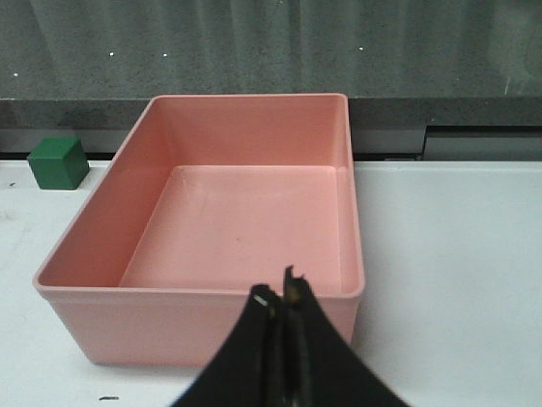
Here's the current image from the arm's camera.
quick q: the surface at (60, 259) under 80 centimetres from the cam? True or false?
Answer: True
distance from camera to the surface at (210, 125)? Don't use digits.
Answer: Sixty centimetres
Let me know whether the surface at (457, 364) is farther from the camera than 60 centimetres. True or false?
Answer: False
